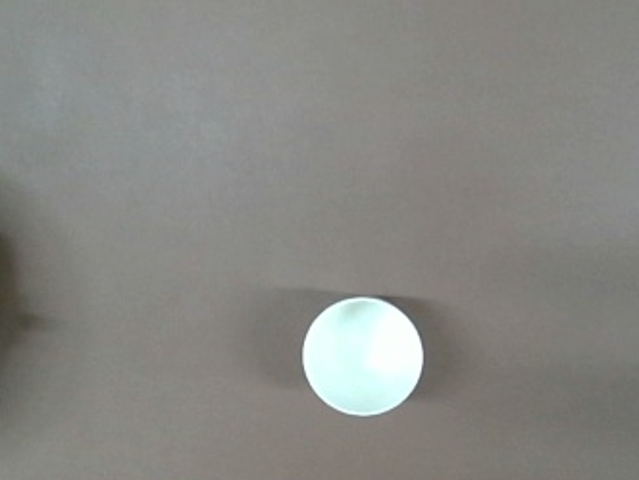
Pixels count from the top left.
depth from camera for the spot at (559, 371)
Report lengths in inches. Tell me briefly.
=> About 21.6 inches.
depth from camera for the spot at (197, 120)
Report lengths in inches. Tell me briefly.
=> About 21.9 inches.
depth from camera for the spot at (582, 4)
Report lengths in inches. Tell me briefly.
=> About 20.8 inches.
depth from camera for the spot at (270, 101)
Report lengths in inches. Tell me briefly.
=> About 21.7 inches.
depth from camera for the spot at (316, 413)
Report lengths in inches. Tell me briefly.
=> About 22.3 inches.
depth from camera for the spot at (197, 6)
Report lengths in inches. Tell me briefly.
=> About 21.7 inches.
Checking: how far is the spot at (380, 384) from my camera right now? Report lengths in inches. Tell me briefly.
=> 19.0 inches from the camera.
